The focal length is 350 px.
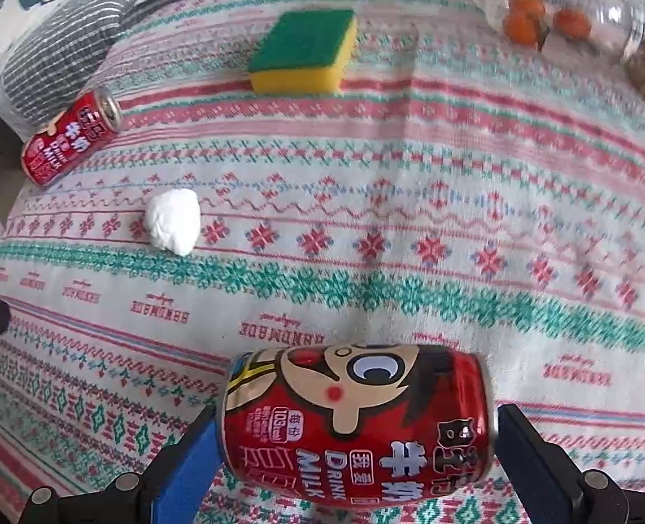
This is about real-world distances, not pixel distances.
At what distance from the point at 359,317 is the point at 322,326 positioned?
17 millimetres

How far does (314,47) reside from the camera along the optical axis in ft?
0.649

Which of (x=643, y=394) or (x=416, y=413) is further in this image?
(x=643, y=394)

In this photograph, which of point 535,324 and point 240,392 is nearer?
point 240,392

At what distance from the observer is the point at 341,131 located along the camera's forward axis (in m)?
0.200

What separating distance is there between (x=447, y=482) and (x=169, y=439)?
12.8 cm

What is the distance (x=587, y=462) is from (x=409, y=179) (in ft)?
0.544

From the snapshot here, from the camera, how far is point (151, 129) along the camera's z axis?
23.3 centimetres

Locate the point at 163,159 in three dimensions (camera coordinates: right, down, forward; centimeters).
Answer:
(-11.0, -7.3, 21.6)

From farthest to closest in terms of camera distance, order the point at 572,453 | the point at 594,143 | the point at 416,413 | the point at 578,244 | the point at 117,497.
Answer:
the point at 594,143
the point at 578,244
the point at 572,453
the point at 416,413
the point at 117,497

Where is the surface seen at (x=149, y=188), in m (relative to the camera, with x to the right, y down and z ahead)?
(-0.114, -0.052, 0.207)

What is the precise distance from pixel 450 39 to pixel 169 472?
315 millimetres

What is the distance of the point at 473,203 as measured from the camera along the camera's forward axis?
16.2 cm

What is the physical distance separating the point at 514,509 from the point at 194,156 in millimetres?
260

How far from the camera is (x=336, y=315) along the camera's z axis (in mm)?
153

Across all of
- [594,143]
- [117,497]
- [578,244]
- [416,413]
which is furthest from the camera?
[594,143]

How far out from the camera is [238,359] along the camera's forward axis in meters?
0.115

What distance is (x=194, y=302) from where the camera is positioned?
16.8 centimetres

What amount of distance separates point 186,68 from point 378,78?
174 mm

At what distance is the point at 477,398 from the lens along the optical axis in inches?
3.35

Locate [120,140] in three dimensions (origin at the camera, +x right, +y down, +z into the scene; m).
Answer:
(-0.166, -0.104, 0.238)

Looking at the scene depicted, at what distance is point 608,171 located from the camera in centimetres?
16.3

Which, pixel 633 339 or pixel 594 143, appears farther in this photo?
pixel 594 143
